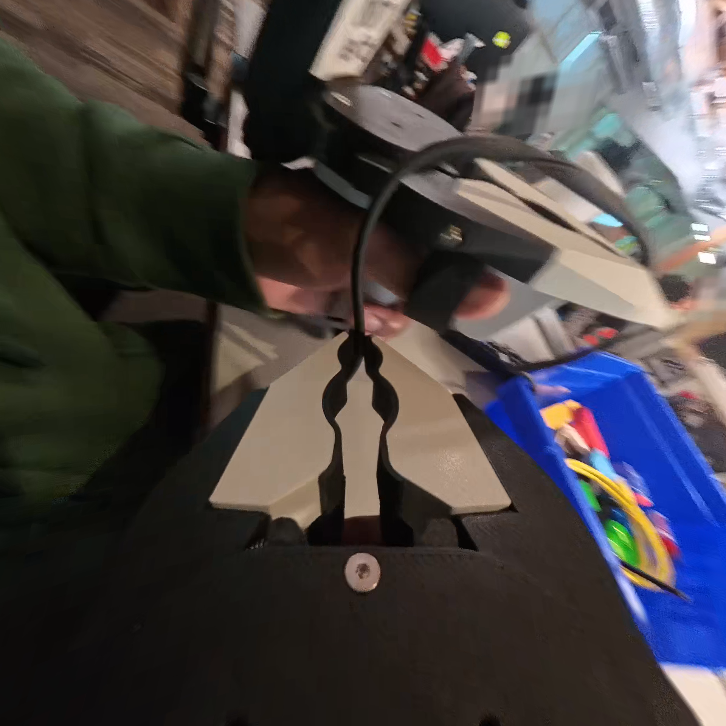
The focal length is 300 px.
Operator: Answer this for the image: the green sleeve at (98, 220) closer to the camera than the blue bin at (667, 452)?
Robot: yes
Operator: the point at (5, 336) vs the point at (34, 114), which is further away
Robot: the point at (34, 114)
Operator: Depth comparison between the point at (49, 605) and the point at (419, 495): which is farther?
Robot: the point at (49, 605)
